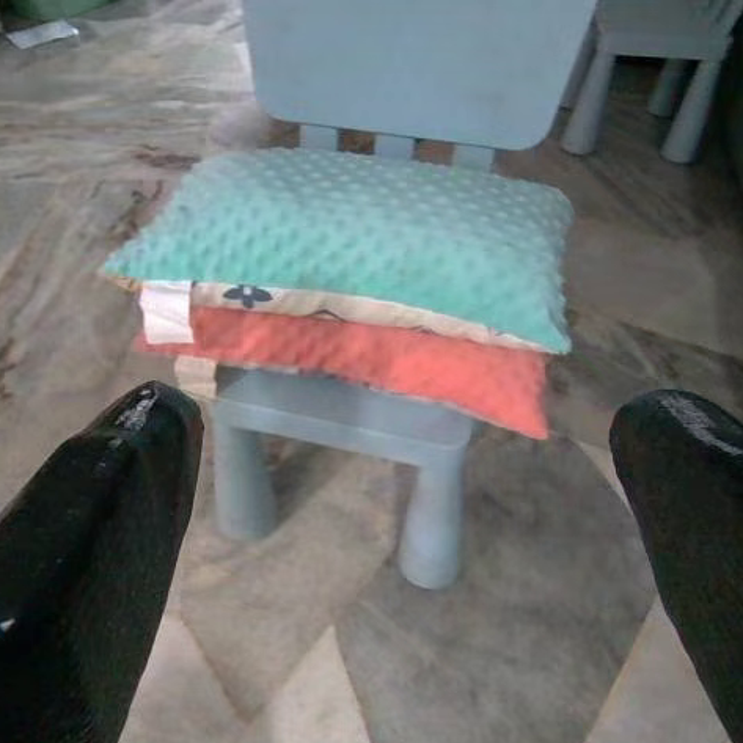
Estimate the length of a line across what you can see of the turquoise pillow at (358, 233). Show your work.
True span: about 39.0 cm
Endpoints: (171, 201), (560, 269)
Span in pixels = sqrt((560 - 171)^2 + (269 - 201)^2) = 395 px
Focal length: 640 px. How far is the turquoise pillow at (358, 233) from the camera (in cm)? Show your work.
Depth = focal length * true span / span in pixels = 640 * 39.0 / 395 = 63.2 cm
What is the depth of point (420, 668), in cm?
78.3
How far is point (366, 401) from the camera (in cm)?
67.3
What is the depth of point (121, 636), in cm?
7.2
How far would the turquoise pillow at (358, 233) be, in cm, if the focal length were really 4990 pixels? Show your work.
Depth = focal length * true span / span in pixels = 4990 * 39.0 / 395 = 492.7 cm
